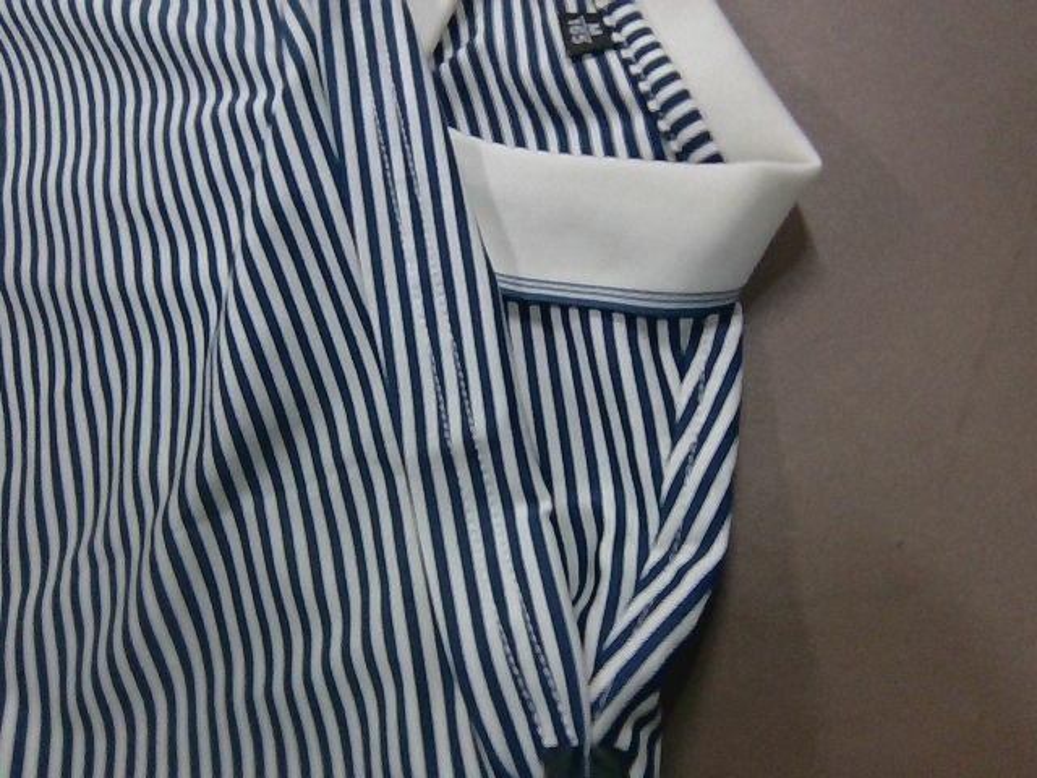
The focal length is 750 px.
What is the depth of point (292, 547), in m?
0.242
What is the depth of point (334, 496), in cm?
24.4
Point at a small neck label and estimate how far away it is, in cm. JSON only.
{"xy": [585, 31], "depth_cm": 23.4}
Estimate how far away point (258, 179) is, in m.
0.257
